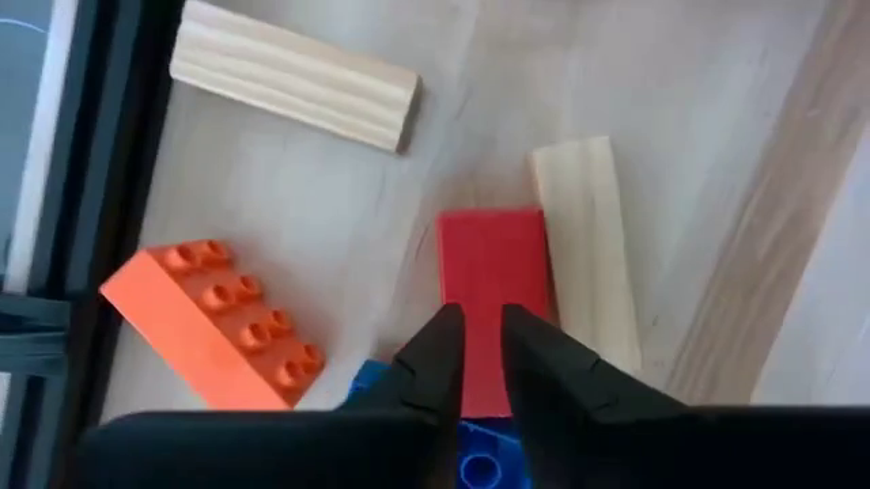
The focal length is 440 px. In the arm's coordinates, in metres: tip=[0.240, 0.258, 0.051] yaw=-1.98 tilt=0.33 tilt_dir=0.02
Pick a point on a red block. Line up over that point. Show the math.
Red block: at (495, 294)
Where the gripper would land: (482, 316)
Gap right in the image ≈ 0.004 m
Gap up in the image ≈ 0.005 m
Image right, in the arm's axes = (cos(yaw), sin(yaw)) = (cos(-1.98), sin(-1.98)) = (-0.398, -0.917)
Image up, in the arm's axes = (-sin(yaw), cos(yaw)) = (0.917, -0.398)
Move = gap right * image right + gap up * image up = 0.004 * (-0.398, -0.917) + 0.005 * (0.917, -0.398) = (0.003, -0.006) m
Target = tip + move = (0.240, 0.258) + (0.003, -0.006) = (0.243, 0.252) m
Distance to move = sqrt(0.003^2 + (-0.006)^2) = 0.007 m
Already lined up (within 0.02 m)? 0.007 < 0.02, so yes
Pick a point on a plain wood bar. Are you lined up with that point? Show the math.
Plain wood bar: at (586, 245)
Where the gripper would land: (482, 316)
Gap right in the image ≈ 0.031 m
Gap up in the image ≈ 0.018 m
Image right, in the arm's axes = (cos(yaw), sin(yaw)) = (cos(-1.98), sin(-1.98)) = (-0.398, -0.917)
Image up, in the arm's axes = (-sin(yaw), cos(yaw)) = (0.917, -0.398)
Move = gap right * image right + gap up * image up = 0.031 * (-0.398, -0.917) + 0.018 * (0.917, -0.398) = (0.004, -0.036) m
Target = tip + move = (0.240, 0.258) + (0.004, -0.036) = (0.244, 0.222) m
Distance to move = sqrt(0.004^2 + (-0.036)^2) = 0.036 m
Lined up (within 0.02 m)? 0.036 >= 0.02, so no
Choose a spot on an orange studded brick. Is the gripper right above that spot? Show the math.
Orange studded brick: at (215, 322)
Where the gripper would land: (482, 316)
Gap right in the image ≈ -0.079 m
Gap up in the image ≈ -0.004 m
Image right, in the arm's axes = (cos(yaw), sin(yaw)) = (cos(-1.98), sin(-1.98)) = (-0.398, -0.917)
Image up, in the arm's axes = (-sin(yaw), cos(yaw)) = (0.917, -0.398)
Move = gap right * image right + gap up * image up = -0.079 * (-0.398, -0.917) + (-0.004) * (0.917, -0.398) = (0.028, 0.074) m
Target = tip + move = (0.240, 0.258) + (0.028, 0.074) = (0.268, 0.332) m
Distance to move = sqrt(0.028^2 + 0.074^2) = 0.079 m
Lined up (within 0.02 m)? 0.079 >= 0.02, so no
